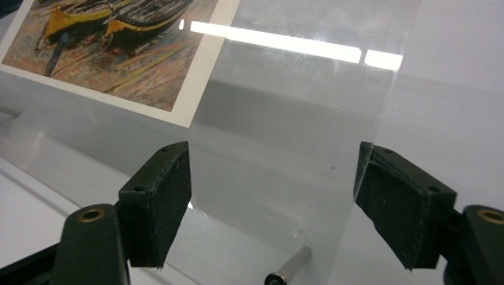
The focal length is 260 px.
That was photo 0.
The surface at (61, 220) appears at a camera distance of 18 cm.
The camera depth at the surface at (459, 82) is 20 cm.
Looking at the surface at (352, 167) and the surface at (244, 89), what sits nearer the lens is the surface at (352, 167).
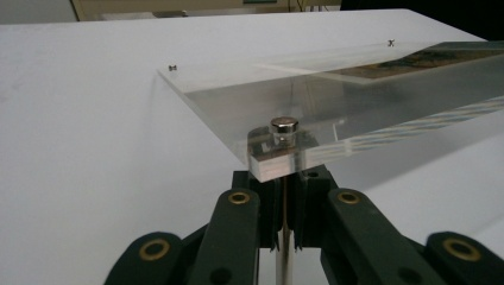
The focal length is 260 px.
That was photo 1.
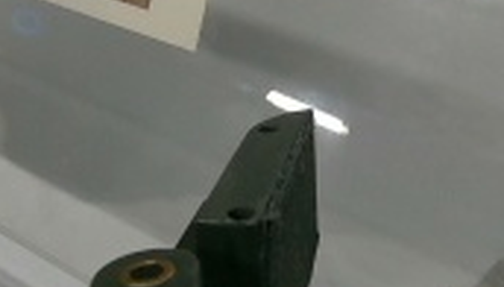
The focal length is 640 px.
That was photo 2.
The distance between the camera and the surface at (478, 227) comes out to 16 cm.
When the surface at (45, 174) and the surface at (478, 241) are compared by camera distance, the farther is the surface at (45, 174).
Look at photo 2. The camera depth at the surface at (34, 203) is 20 cm.
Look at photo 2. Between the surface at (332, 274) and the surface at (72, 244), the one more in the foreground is the surface at (332, 274).
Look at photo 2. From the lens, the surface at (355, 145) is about 19 cm away.
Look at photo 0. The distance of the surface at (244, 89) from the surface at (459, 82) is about 17 cm.
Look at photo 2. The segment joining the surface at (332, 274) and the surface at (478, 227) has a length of 4 cm.
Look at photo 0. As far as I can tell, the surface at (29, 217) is 18 cm from the camera.
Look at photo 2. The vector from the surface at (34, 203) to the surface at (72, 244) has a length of 2 cm.
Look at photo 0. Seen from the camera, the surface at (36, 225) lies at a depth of 18 cm.
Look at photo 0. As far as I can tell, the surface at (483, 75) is 20 cm from the camera.
